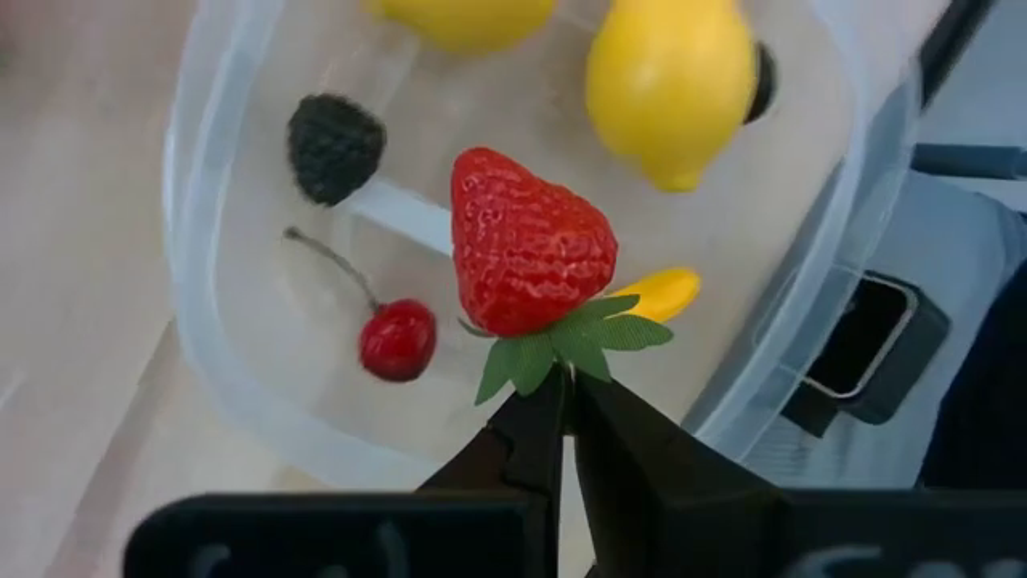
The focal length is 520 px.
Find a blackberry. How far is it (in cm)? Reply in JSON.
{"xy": [337, 135], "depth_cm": 13.3}
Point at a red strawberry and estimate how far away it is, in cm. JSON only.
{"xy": [533, 235], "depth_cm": 10.3}
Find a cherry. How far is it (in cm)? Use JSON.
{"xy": [397, 334], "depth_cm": 16.0}
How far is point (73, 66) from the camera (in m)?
0.131
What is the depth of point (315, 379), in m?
0.176
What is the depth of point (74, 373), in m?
0.155
